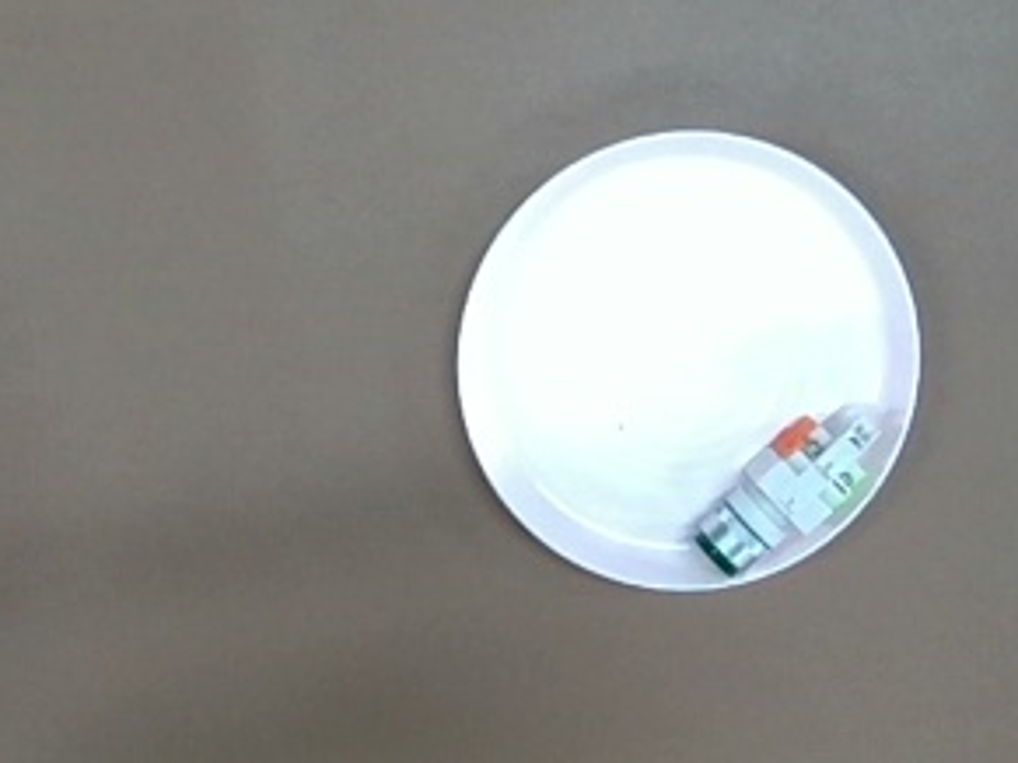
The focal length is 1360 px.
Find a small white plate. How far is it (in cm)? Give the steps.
Pixel: (690, 295)
Endpoints: (460, 362), (918, 362)
Size in the image = 918 - 460 = 458 px
Physical size ≈ 18.5 cm
Distance = focal length * physical size / size in the image = 1360 * 18.5 / 458 = 54.9 cm
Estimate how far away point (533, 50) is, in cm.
54.3
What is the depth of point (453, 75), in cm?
54.6
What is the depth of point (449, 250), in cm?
55.8
